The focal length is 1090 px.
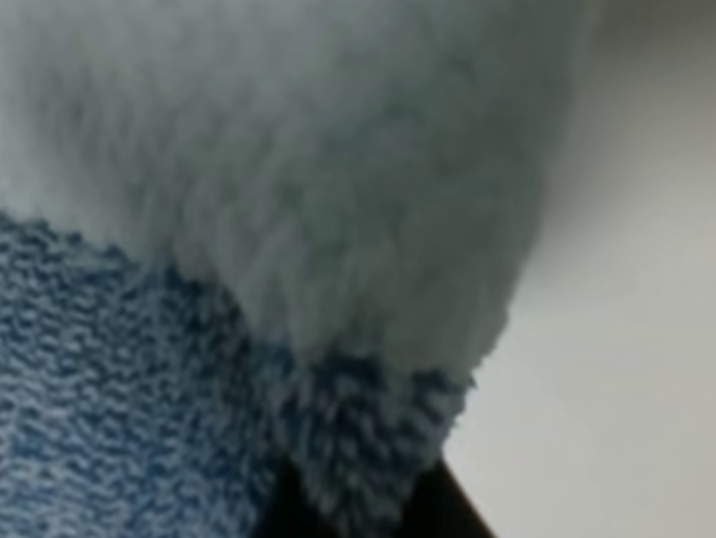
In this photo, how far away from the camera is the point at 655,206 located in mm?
189

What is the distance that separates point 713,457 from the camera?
0.201 metres

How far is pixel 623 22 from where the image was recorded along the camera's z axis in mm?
180

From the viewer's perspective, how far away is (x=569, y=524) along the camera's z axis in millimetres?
207

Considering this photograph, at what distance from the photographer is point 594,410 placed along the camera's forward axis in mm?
200

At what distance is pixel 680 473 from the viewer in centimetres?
20.2

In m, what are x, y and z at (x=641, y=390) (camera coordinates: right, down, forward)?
(0.050, 0.022, 0.198)

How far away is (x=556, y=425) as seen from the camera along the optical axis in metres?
0.201

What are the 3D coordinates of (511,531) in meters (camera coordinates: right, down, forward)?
(0.028, 0.049, 0.208)

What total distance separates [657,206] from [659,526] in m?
0.060

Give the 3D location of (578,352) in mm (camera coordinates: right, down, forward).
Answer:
(39, 15, 197)

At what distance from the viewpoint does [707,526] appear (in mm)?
205

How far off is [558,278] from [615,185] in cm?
1.9

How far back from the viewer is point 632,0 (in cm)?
17.9

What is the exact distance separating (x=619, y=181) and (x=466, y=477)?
0.061 meters
